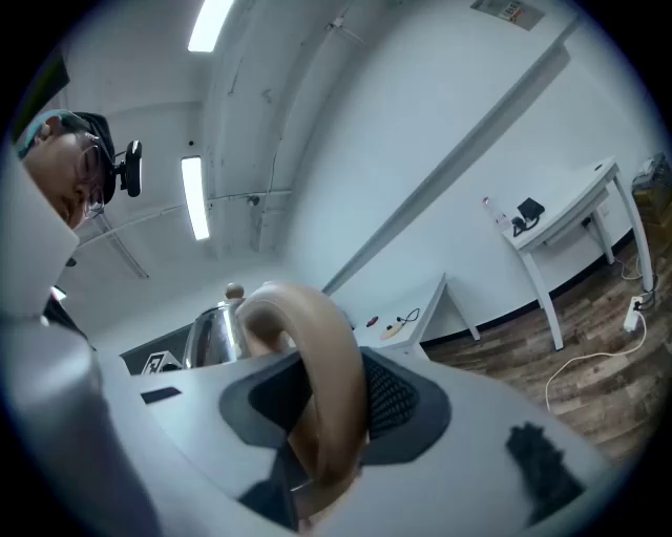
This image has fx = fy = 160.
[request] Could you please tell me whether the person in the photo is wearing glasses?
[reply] Yes, they are.
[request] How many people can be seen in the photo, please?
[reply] One person.
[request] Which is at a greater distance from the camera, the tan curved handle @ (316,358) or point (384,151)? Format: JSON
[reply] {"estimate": "point (384,151)"}
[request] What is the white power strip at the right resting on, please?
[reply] The wood-look floor.
